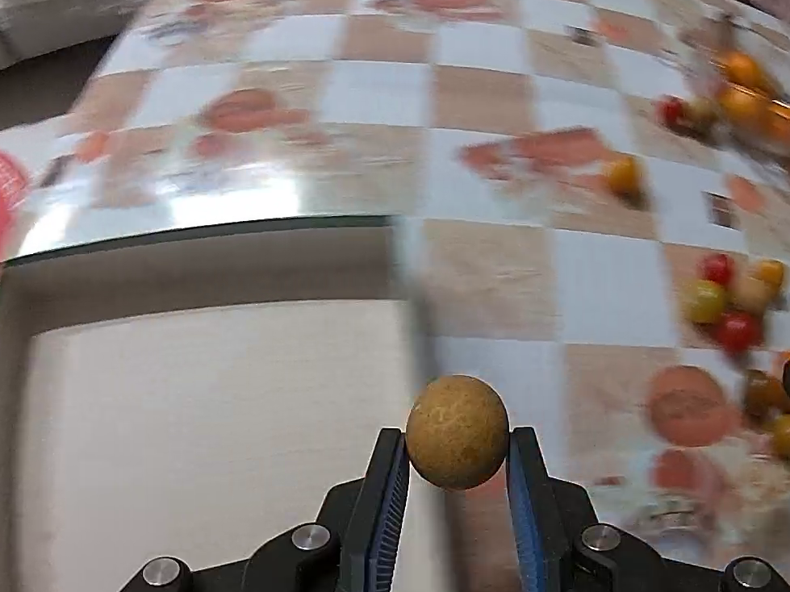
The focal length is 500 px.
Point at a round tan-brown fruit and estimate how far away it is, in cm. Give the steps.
Position in the image: (458, 431)
Edges: (457, 374), (457, 491)
Apparent span = 491 - 374 = 117 px
Real span ~ 2.8 cm
Distance from the camera = focal length * real span / apparent span = 500 * 2.8 / 117 = 12.0 cm
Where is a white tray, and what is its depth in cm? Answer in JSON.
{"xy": [194, 392], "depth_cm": 19.4}
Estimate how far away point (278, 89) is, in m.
0.28
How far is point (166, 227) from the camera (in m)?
0.23
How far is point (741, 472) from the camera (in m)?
0.21
